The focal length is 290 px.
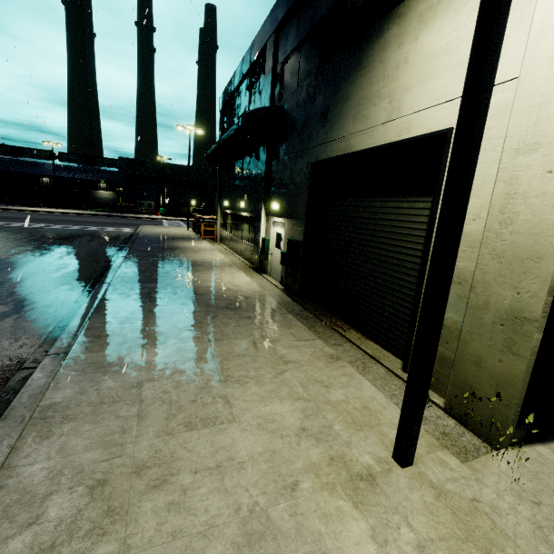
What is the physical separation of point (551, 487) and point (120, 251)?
1862cm

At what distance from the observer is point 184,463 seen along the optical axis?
3335 millimetres

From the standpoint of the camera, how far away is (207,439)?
3.70m

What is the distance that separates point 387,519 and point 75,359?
5.30 meters

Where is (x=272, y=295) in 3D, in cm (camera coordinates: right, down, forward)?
(-17, 66, 1049)

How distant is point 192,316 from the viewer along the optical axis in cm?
759

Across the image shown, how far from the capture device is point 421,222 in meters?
5.76

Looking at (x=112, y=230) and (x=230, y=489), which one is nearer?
(x=230, y=489)

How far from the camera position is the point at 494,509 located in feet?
10.1

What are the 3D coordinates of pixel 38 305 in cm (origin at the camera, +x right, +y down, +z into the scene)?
(-662, 79, 818)

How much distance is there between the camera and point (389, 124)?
6138 millimetres

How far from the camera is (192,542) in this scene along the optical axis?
2.58 meters

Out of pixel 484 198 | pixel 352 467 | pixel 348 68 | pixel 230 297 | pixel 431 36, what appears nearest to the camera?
pixel 352 467

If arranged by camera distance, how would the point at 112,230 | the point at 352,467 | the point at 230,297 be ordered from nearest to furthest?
the point at 352,467 → the point at 230,297 → the point at 112,230

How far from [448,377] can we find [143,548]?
4.77 metres

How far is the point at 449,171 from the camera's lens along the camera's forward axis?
2845mm

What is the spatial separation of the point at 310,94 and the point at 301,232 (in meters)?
4.43

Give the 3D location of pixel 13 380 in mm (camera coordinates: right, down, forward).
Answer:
(-4294, 1688, 4820)

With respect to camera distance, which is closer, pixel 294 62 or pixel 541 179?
pixel 541 179

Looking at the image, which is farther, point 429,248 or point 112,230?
point 112,230

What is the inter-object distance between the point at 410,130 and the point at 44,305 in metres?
10.2

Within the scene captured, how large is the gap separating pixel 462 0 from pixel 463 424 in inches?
266

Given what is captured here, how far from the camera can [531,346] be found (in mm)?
3645
